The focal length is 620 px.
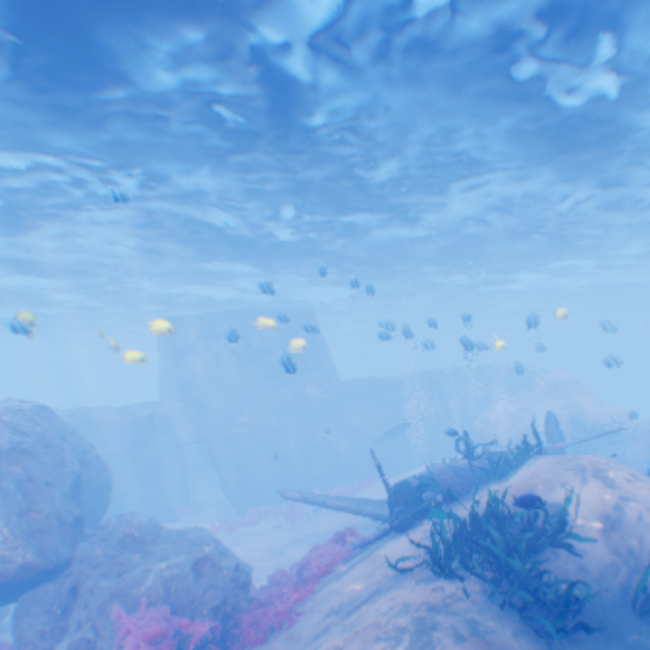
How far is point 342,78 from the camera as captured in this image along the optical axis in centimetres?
1537

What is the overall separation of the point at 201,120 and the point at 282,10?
512 cm

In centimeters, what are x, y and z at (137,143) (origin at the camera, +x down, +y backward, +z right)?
(-468, -1879, -482)

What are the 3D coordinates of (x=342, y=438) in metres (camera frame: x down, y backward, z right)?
(6.60, -34.76, 1.13)

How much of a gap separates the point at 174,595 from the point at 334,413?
2334 cm

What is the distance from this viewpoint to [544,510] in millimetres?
9860

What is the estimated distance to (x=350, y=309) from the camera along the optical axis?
5258 cm

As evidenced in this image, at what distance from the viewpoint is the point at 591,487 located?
1077cm

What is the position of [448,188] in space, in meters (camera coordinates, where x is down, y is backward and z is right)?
(-4.84, -23.11, 4.66)

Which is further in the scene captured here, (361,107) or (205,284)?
(205,284)

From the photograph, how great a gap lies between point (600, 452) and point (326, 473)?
1475 cm

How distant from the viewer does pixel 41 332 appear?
55394 millimetres

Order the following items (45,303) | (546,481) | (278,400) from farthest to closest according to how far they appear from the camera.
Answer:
(45,303) → (278,400) → (546,481)

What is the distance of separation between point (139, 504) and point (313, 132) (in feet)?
69.5

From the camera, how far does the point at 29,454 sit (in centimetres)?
1664

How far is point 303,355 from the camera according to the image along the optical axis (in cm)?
3814

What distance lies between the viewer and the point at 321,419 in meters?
35.1

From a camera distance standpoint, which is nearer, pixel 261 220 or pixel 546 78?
pixel 546 78

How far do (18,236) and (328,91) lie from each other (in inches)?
651

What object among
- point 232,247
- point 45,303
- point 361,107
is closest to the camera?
point 361,107

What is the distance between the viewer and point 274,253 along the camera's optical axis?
1258 inches

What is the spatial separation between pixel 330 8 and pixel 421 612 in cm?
1104

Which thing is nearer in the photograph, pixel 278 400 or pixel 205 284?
pixel 278 400
